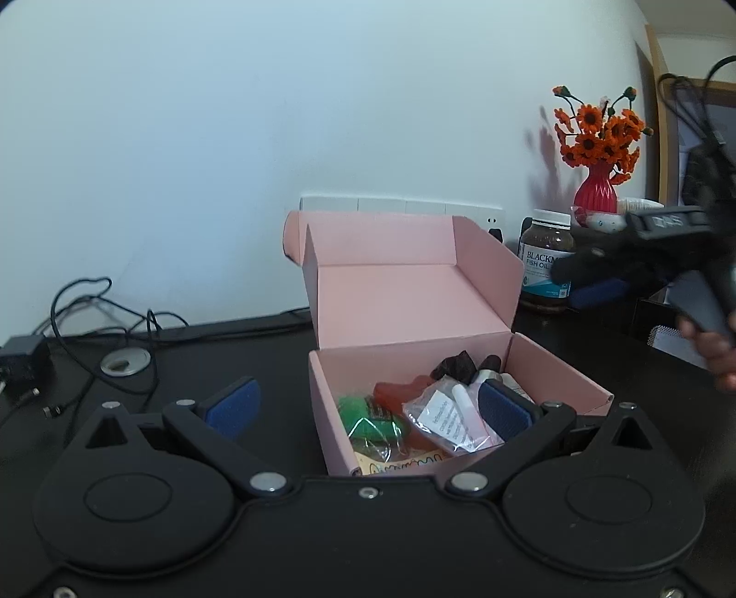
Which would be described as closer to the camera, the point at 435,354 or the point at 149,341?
the point at 435,354

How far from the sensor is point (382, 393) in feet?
0.744

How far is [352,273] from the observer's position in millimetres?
317

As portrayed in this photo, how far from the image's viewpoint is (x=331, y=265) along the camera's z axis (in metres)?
0.321

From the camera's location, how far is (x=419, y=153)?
0.529 m

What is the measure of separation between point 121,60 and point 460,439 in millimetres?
542

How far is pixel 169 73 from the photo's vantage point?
31.2 cm

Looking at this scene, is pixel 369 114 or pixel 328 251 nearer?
pixel 328 251

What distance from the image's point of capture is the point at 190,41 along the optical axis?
307mm

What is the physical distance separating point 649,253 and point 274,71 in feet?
1.536

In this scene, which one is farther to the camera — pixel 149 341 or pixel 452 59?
pixel 452 59

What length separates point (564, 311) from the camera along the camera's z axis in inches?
20.83

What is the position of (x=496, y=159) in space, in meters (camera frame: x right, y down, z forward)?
(0.259, -0.283, 0.618)

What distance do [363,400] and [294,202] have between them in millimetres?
313

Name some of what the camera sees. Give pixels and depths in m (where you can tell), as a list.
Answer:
- brown fish oil bottle (548, 261)
- green packet (372, 420): 0.215 m
- black adapter (22, 358)
- black desk (184, 350): 0.338 m
- box lid (404, 295): 0.303 m
- open pink box (551, 371): 0.237 m

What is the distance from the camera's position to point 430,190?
0.559m

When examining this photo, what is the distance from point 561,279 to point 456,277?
141 millimetres

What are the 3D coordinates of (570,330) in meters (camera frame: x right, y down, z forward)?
(0.304, 0.045, 0.451)
